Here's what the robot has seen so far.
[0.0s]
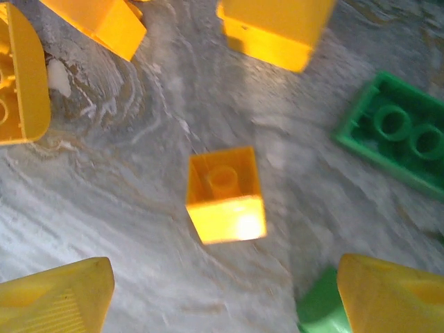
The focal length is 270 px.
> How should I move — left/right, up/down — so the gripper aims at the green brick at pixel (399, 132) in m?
right: 0.073 m / up: 0.037 m
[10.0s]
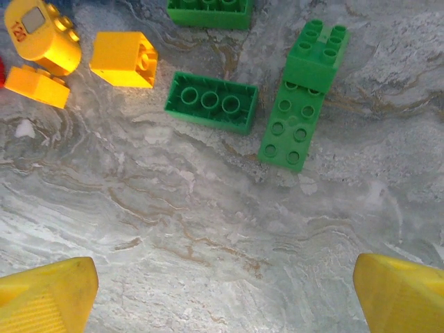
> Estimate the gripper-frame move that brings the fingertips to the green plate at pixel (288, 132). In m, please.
right: 0.044 m / up: 0.014 m / forward: 0.109 m
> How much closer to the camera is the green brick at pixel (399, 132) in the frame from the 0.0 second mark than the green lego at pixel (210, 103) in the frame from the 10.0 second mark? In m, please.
0.095 m
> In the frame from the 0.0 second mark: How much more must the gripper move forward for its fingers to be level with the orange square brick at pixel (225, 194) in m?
roughly 0.029 m
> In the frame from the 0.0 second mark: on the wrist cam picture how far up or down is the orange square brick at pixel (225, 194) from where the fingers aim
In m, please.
up: 0.012 m
